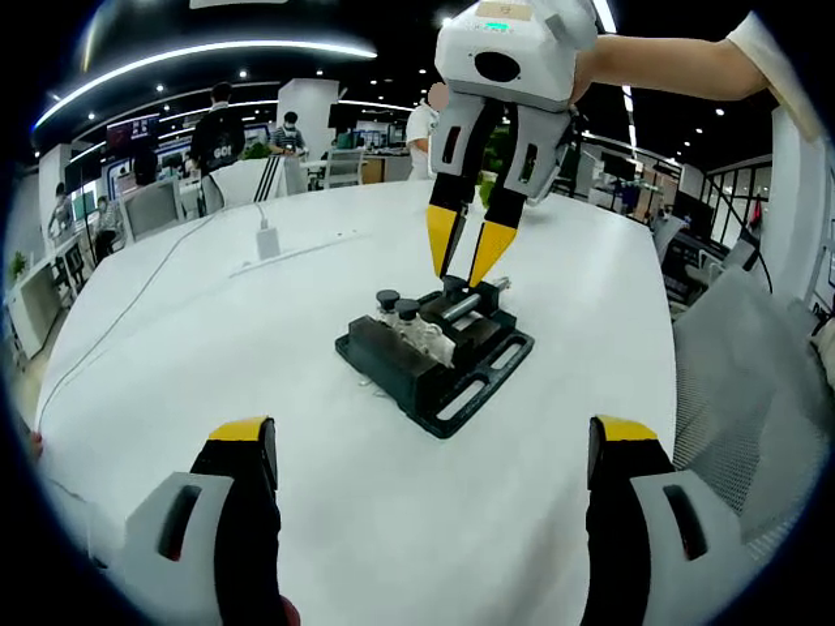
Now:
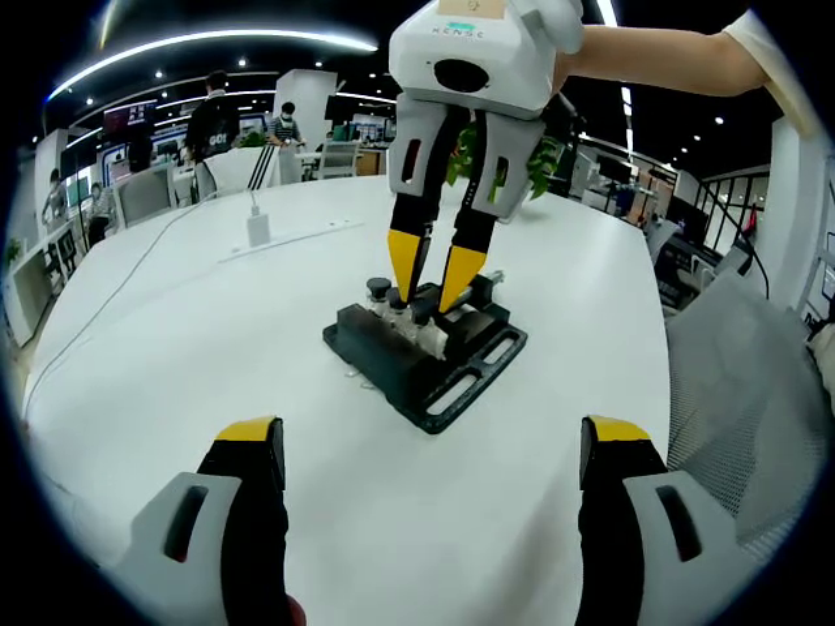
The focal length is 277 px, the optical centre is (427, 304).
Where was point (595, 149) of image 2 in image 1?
[599, 146]
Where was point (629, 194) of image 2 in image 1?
[634, 191]
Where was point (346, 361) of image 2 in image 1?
[358, 371]
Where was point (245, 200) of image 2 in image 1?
[254, 211]
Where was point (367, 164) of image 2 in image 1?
[372, 172]
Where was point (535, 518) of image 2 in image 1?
[542, 518]
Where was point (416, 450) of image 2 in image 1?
[426, 455]
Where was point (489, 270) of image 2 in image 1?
[497, 275]
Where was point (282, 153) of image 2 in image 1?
[287, 162]
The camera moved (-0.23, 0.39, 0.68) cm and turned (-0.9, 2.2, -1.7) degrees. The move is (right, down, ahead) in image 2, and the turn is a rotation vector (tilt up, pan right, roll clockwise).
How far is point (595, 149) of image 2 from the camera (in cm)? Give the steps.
Same point in image 1: (599, 146)
Lens distortion: too large to triangulate
Depth ≈ 456.5 cm
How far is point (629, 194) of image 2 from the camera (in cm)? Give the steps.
Same point in image 1: (634, 191)
Lens distortion: too large to triangulate
Depth ≈ 400.3 cm
